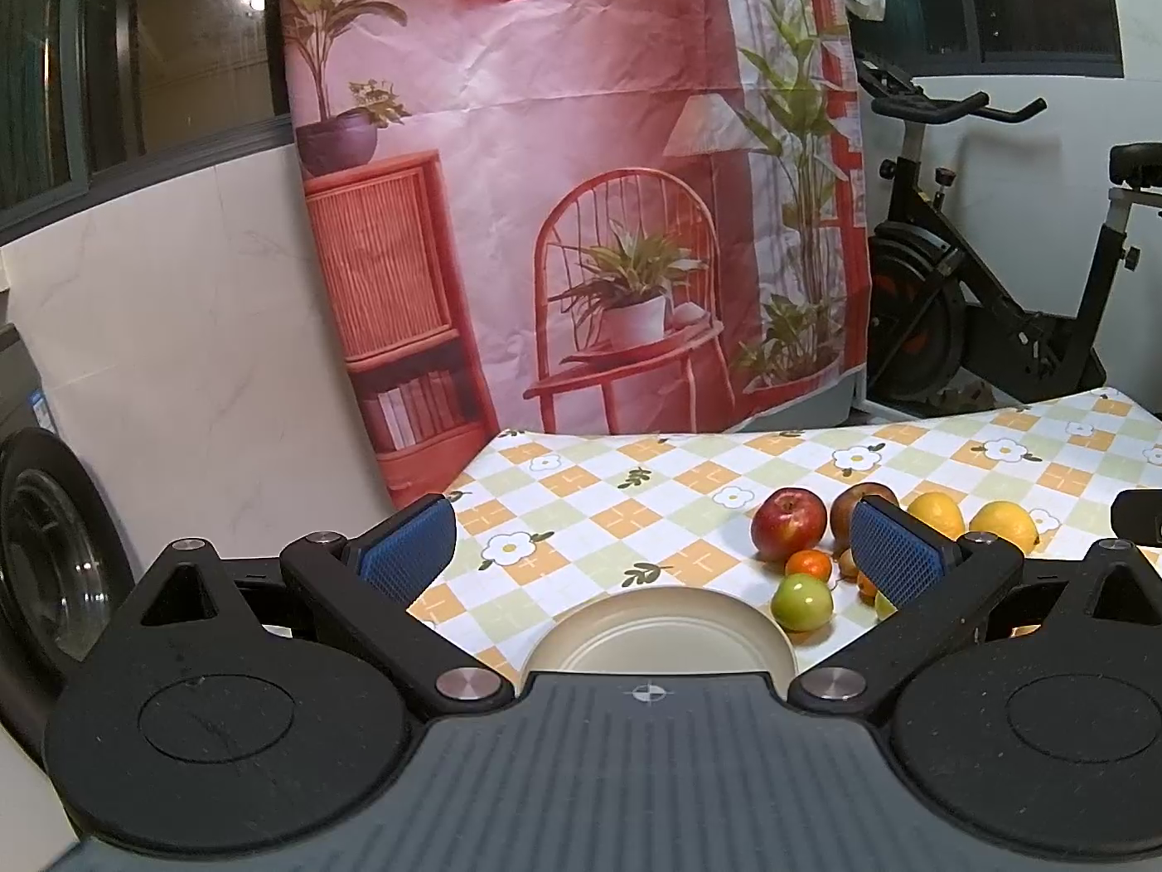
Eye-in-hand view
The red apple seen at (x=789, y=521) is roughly 71 millimeters across.
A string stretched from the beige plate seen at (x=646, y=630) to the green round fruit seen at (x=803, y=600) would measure 126 millimeters.
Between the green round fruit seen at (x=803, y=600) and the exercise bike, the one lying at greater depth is the exercise bike.
